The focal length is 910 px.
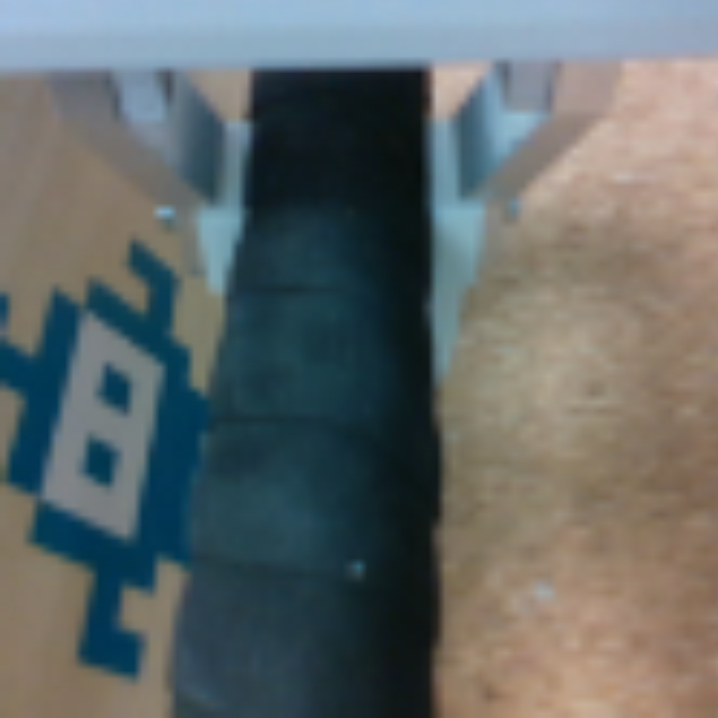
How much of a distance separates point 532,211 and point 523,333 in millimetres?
47

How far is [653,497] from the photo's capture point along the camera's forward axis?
0.245m

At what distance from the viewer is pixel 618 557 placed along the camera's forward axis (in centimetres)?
24.2

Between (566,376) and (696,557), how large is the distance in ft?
0.214

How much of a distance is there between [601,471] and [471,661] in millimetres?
63

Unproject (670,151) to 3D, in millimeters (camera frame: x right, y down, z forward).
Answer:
(101, -67, 294)

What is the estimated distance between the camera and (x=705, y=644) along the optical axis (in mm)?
222

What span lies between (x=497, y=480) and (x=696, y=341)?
0.227 ft

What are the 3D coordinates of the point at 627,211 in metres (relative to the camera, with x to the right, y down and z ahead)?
(0.086, -0.047, 0.290)

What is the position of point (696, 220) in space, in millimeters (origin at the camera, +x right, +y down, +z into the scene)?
(103, -42, 277)

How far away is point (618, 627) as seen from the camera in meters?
0.234

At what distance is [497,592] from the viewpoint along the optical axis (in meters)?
0.254

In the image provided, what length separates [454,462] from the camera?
279 mm

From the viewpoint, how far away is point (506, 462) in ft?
0.887

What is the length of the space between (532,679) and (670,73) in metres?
0.205

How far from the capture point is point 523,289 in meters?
0.295

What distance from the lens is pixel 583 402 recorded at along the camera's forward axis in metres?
0.266
